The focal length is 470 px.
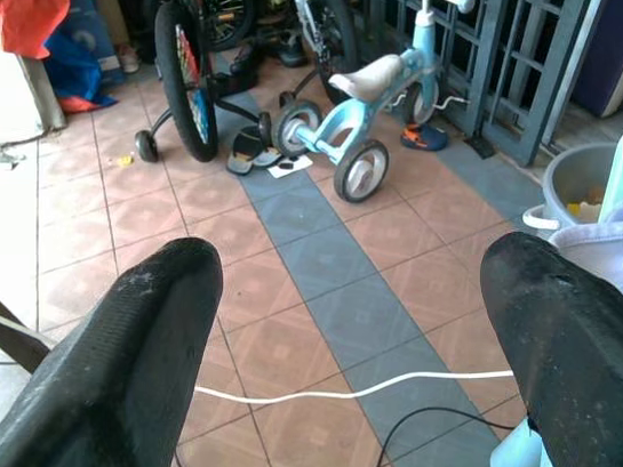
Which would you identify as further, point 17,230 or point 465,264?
point 17,230

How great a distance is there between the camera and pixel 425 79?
1.33m

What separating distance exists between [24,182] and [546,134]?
1.56 meters

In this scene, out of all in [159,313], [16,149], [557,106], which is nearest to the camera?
[159,313]

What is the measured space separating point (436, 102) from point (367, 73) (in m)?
0.32

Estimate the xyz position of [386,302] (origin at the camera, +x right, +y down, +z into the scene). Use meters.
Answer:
(0.170, 0.154, 1.033)

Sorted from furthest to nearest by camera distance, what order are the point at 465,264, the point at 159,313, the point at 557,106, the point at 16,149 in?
1. the point at 16,149
2. the point at 557,106
3. the point at 465,264
4. the point at 159,313

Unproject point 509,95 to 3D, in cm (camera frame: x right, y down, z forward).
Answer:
(55.6, -38.8, 127.9)

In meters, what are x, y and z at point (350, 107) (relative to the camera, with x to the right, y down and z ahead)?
(0.106, -0.339, 1.250)

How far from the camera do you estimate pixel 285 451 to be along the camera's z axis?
2.770 feet

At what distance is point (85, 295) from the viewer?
112.4 cm

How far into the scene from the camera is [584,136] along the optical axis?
1337 millimetres

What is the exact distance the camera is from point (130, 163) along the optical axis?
144.3cm

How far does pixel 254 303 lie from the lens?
1061 mm

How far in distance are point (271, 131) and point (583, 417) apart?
132.2 cm

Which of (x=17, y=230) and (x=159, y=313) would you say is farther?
(x=17, y=230)

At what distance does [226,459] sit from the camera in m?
0.84

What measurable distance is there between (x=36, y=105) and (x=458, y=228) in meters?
1.40

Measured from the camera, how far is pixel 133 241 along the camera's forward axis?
122.5 cm

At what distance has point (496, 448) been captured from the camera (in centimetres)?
80.5

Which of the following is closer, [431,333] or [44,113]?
[431,333]

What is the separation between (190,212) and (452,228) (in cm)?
69.3

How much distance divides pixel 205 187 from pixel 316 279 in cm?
46.4
